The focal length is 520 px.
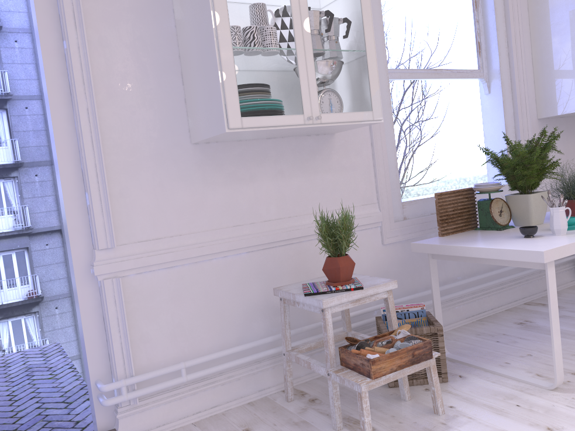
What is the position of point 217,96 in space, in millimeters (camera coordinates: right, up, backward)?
(-280, 474, -2067)

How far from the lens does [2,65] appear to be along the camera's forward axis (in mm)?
4912

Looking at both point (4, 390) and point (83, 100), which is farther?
point (4, 390)

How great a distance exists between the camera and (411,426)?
2.05 m

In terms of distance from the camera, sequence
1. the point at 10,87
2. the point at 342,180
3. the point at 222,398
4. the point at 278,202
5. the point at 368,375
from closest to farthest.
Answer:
1. the point at 368,375
2. the point at 222,398
3. the point at 278,202
4. the point at 342,180
5. the point at 10,87

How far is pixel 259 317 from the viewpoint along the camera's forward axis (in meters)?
2.56

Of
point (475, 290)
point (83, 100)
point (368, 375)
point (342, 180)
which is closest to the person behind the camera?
point (368, 375)

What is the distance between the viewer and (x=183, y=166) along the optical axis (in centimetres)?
235

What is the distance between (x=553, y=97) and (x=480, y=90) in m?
0.48

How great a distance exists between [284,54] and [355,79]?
0.38 meters

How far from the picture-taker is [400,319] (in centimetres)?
261

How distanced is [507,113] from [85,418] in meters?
3.20

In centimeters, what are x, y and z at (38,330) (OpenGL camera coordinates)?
(-244, -112, -507)

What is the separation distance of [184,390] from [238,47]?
4.97 feet

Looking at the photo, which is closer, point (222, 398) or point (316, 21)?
point (316, 21)

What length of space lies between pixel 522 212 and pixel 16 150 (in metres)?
4.48

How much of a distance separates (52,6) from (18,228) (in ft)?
11.3

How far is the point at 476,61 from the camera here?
3.60 metres

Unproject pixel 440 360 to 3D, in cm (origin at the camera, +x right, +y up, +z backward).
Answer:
(71, -67, -241)

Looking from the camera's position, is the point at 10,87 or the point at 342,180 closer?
the point at 342,180

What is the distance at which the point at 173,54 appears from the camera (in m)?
2.33

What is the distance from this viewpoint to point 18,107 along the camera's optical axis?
498 cm

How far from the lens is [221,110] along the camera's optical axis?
2048mm
